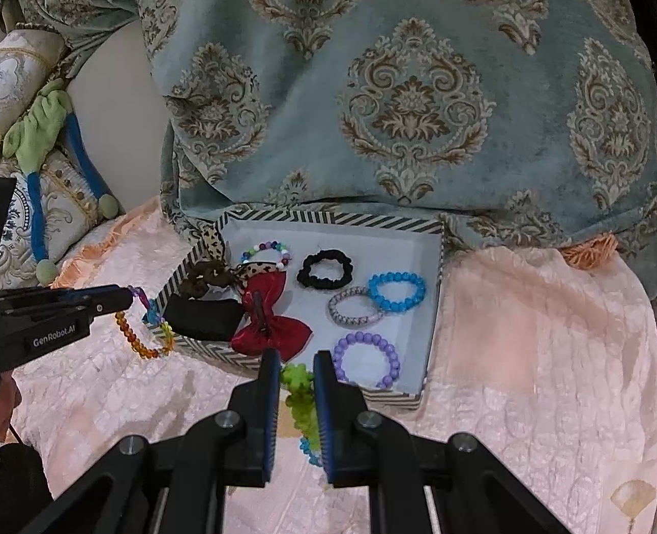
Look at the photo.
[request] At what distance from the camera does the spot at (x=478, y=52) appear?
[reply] roughly 29.5 centimetres
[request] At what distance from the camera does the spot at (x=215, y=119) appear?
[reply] roughly 45.5 centimetres
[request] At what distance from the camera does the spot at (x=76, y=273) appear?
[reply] roughly 48.6 centimetres
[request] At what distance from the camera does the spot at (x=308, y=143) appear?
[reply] roughly 43.6 centimetres
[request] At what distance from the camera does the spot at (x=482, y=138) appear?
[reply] roughly 34.3 centimetres
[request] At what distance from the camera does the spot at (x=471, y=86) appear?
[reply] roughly 32.1 centimetres
